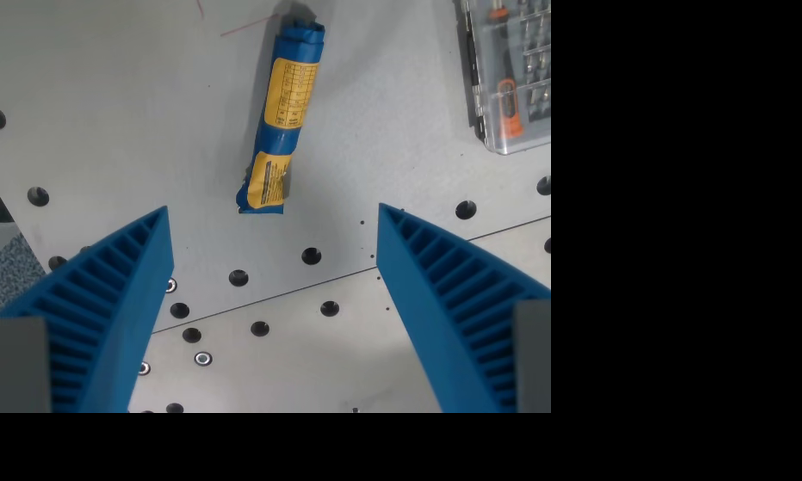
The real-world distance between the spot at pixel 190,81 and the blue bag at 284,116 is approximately 3 in.
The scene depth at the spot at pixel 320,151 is 17 in.
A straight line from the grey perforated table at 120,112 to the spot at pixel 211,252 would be 6 in long.
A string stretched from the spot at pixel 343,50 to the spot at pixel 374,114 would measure 2 in.
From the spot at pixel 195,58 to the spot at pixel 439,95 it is 8 in.
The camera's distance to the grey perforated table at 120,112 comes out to 16 in.
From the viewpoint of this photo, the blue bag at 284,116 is 15 in away.
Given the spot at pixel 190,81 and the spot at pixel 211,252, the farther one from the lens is the spot at pixel 211,252.
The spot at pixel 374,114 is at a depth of 17 in.
